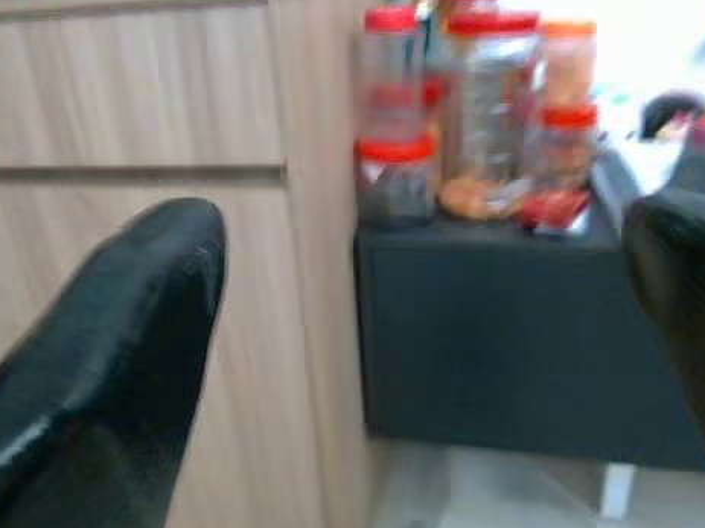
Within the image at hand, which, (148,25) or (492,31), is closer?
(148,25)

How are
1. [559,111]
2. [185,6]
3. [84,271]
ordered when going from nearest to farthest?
[84,271]
[185,6]
[559,111]

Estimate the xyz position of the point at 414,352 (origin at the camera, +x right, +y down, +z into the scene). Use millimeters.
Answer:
(83, 119, 835)

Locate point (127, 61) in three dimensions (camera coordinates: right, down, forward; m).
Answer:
(-0.208, -0.187, 0.558)

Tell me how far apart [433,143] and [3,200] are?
508 millimetres

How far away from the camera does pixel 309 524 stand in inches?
31.94

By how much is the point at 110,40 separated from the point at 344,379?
0.469 metres

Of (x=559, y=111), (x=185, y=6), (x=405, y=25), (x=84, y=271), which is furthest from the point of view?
(x=559, y=111)

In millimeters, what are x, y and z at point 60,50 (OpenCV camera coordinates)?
(-275, -200, 567)

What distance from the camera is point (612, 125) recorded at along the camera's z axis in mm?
926

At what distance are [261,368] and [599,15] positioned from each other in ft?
2.529

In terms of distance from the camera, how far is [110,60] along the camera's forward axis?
22.08 inches

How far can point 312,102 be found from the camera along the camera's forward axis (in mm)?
598

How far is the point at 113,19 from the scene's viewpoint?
0.542 m

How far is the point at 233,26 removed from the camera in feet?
1.717

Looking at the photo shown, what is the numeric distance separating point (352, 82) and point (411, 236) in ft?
0.679

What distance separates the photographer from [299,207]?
59.0 centimetres

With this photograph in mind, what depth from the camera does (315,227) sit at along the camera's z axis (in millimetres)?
637

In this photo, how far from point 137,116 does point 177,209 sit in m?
0.540

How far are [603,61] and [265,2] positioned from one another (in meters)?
0.702

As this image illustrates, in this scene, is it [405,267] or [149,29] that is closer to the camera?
[149,29]

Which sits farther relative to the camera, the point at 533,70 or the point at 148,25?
the point at 533,70

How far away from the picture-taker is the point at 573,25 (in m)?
0.823
